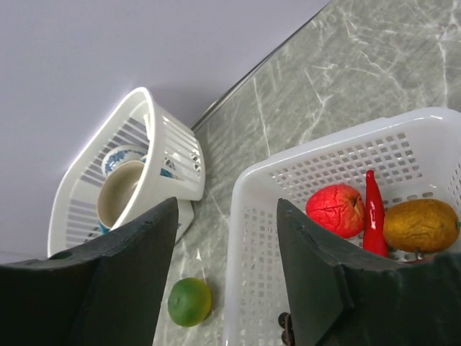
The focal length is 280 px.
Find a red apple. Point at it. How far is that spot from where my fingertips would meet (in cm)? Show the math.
Where the fingertips would meet: pixel (226, 206), depth: about 14.9 cm
Red apple: pixel (335, 209), depth: about 32.1 cm
Ahead = object depth - fingertip depth = 32.1 - 14.9 = 17.2 cm
Right of the fingertips: about 11.8 cm
Down from the fingertips: about 2.4 cm
Total distance = sqrt(ahead^2 + right^2 + down^2) = sqrt(17.2^2 + 11.8^2 + 2.4^2) = 21.0 cm
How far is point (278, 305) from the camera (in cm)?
35.2
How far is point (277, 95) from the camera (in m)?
0.558
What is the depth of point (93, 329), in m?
0.069
